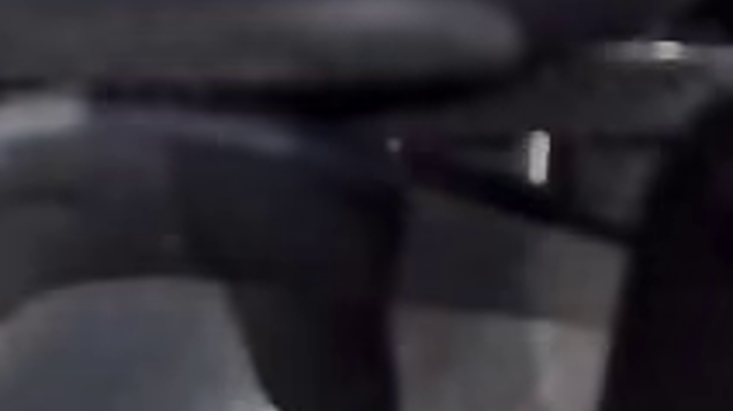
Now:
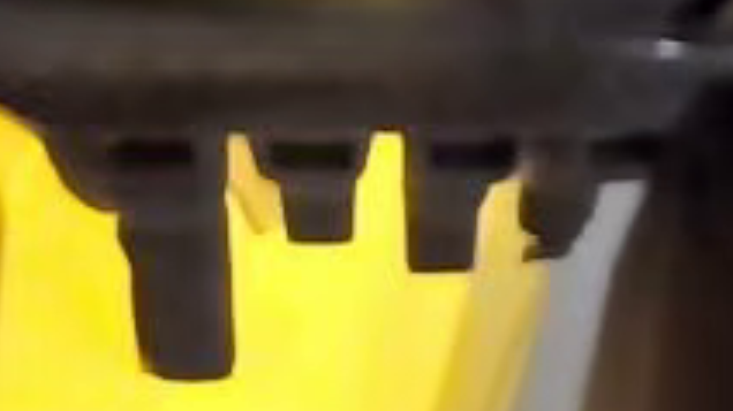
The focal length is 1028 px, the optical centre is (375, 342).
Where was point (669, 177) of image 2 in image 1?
on the gripper
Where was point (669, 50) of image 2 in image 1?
on the gripper
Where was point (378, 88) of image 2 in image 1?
on the gripper
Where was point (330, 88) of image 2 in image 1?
on the gripper
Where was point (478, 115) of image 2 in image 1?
on the gripper
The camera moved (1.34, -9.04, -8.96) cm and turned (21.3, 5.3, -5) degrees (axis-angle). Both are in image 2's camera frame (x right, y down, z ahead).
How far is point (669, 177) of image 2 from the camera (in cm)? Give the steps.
Same point in image 1: it moves with the camera, so can't triangulate
Estimated depth ~ 6.5 cm
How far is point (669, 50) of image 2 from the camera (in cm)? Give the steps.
Same point in image 1: it moves with the camera, so can't triangulate
Estimated depth ~ 6.4 cm
